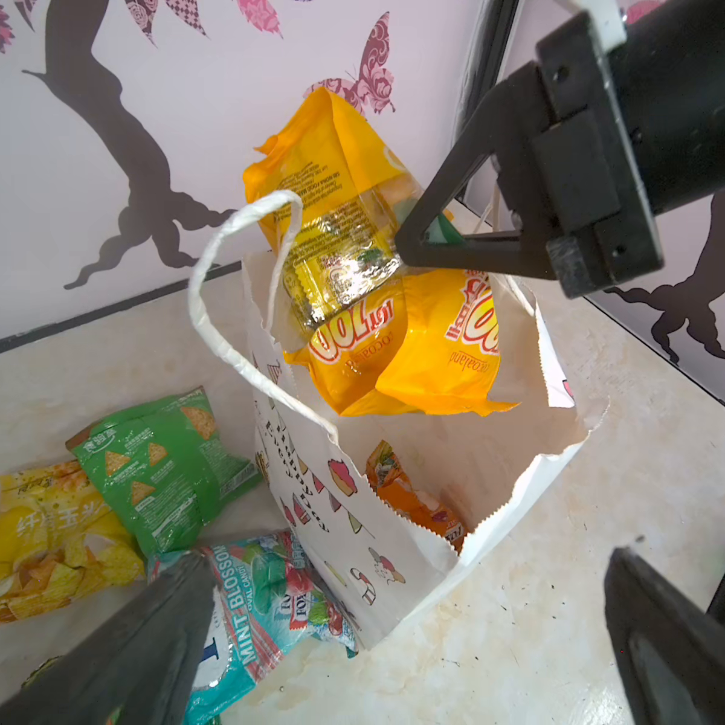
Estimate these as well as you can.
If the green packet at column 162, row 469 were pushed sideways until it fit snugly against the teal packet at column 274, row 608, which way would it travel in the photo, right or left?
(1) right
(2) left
1
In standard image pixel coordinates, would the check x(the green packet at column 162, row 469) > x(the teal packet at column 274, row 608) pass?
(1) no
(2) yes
1
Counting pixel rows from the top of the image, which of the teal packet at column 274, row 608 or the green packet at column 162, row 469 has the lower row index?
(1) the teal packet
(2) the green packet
2
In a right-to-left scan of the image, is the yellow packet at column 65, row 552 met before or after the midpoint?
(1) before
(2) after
2
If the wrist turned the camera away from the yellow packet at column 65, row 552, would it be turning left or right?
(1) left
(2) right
2
